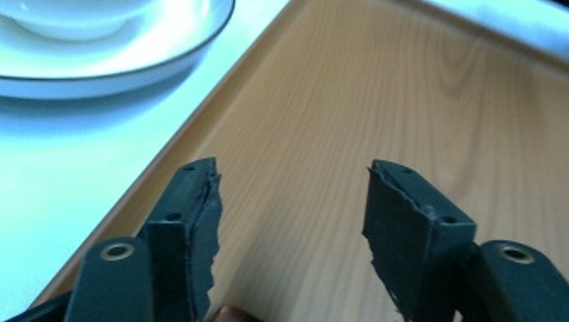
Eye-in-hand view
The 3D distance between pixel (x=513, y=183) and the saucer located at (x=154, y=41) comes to 21 centimetres.
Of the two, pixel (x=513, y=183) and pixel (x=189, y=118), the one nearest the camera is pixel (x=189, y=118).
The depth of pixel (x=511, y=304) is 6 centimetres.
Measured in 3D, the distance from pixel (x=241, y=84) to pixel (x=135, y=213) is 10 centimetres.
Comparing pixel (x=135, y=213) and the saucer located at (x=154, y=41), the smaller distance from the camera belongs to pixel (x=135, y=213).
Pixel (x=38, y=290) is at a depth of 11 centimetres.
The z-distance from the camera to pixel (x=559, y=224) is 20 centimetres.
